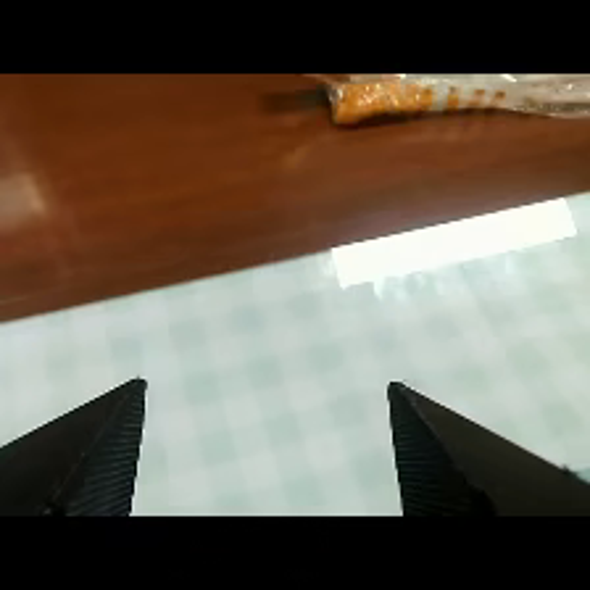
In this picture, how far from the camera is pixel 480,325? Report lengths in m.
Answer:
It's about 0.791 m away.
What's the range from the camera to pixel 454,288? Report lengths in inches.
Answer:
About 32.3 in.
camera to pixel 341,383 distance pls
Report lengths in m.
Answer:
Around 0.747 m.
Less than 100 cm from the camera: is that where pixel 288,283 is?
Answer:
Yep.
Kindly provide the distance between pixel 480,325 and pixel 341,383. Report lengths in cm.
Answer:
Looks like 19.6 cm.
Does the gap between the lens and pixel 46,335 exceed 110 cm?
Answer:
Nope.
